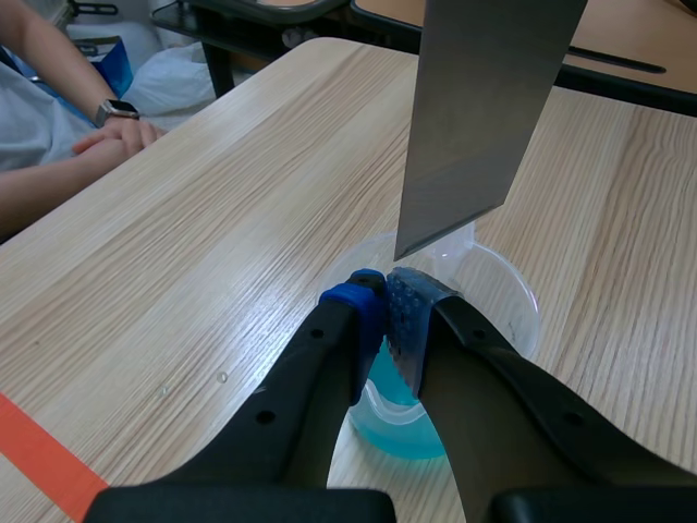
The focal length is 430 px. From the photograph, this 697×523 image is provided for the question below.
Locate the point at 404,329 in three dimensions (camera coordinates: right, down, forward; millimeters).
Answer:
(14, 16, 114)

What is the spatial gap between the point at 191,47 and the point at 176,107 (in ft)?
1.050

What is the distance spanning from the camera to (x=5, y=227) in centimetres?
49.3

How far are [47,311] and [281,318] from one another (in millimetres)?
164

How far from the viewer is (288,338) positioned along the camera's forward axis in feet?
0.899

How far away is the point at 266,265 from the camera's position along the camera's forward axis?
314 millimetres

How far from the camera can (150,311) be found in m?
0.290

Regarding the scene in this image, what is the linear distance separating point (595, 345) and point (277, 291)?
0.685 feet

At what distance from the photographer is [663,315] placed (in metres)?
0.278

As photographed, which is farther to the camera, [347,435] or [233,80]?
[233,80]

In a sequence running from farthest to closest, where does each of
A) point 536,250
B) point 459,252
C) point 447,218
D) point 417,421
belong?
point 536,250 → point 459,252 → point 417,421 → point 447,218

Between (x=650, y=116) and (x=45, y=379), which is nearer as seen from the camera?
(x=45, y=379)

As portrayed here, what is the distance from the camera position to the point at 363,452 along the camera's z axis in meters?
0.227

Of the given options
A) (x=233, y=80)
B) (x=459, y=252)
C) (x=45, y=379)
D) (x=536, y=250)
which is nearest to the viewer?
(x=459, y=252)

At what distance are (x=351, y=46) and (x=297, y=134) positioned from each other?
207 millimetres

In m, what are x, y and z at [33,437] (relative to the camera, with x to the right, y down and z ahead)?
(-0.178, 0.093, 0.237)

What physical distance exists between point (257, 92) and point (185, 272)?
0.263 metres

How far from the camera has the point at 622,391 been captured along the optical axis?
9.65 inches

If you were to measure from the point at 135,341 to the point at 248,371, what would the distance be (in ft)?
0.263

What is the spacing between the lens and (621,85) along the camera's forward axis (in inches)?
18.88

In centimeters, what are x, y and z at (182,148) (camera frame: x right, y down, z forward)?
(-16.4, -11.8, 41.2)

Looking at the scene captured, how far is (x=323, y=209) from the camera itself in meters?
0.351

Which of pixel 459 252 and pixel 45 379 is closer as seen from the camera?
pixel 459 252
